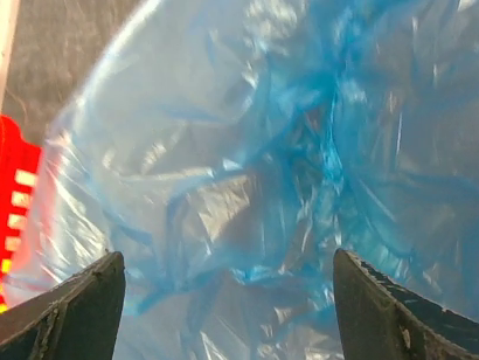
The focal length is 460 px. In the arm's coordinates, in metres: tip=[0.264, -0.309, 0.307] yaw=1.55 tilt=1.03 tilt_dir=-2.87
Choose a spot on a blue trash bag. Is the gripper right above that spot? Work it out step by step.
Blue trash bag: pixel (269, 40)
Where the gripper would land: (323, 259)
Gap right in the picture ≈ -0.005 m
Gap up in the picture ≈ 0.102 m
Picture right, in the arm's axes = (cos(yaw), sin(yaw)) = (cos(1.55), sin(1.55)) = (0.021, 1.000)
Picture up, in the arm's axes = (-sin(yaw), cos(yaw)) = (-1.000, 0.021)
Move = gap right × picture right + gap up × picture up = -0.005 × (0.021, 1.000) + 0.102 × (-1.000, 0.021) = (-0.102, -0.003) m
Target = tip + move = (0.264, -0.309) + (-0.102, -0.003) = (0.162, -0.312) m
Distance to move = √((-0.102)² + (-0.003)²) = 0.102 m
Lined up (within 0.02 m)? 0.102 ≥ 0.02, so no
